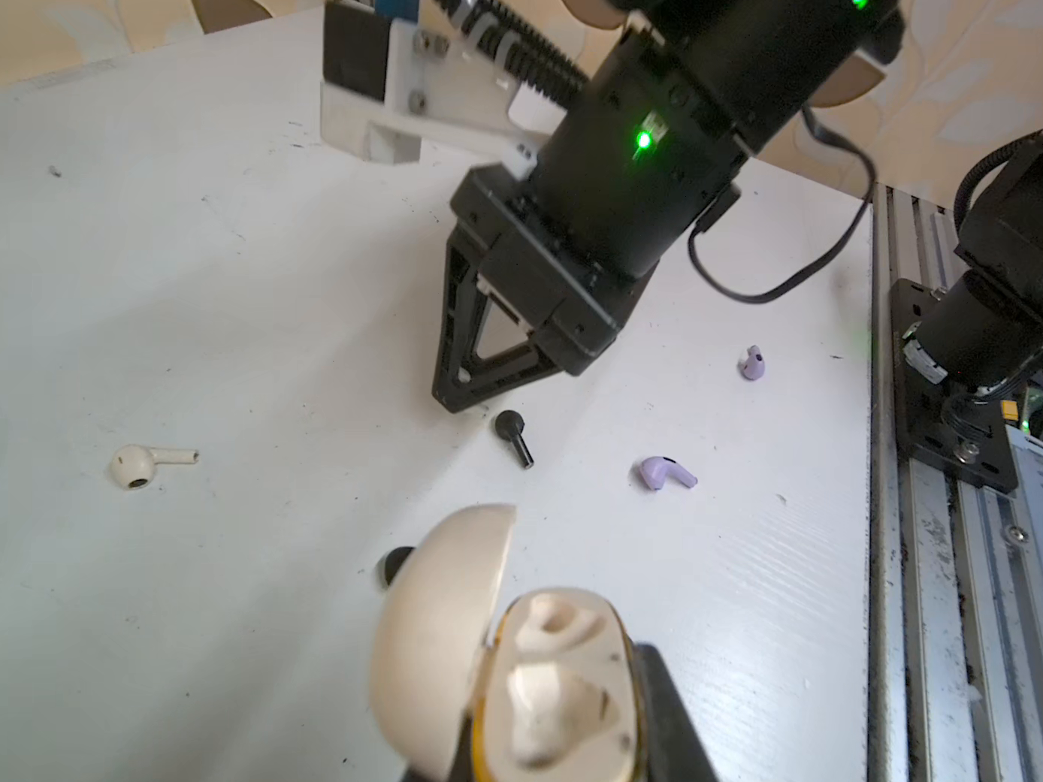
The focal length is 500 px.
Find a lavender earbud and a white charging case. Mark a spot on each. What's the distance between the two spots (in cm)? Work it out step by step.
Lavender earbud: at (654, 468), depth ≈ 26.8 cm
White charging case: at (543, 690), depth ≈ 7.0 cm
Gap in the image plane ≈ 5.2 cm
Depth gap = 26.8 − 7.0 = 19.8 cm
Total distance = √(gap in the image plane² + depth gap²) = √(5.2² + 19.8²) = 20.5 cm
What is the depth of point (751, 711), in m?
0.213
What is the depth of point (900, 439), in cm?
32.4
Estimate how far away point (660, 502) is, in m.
0.268
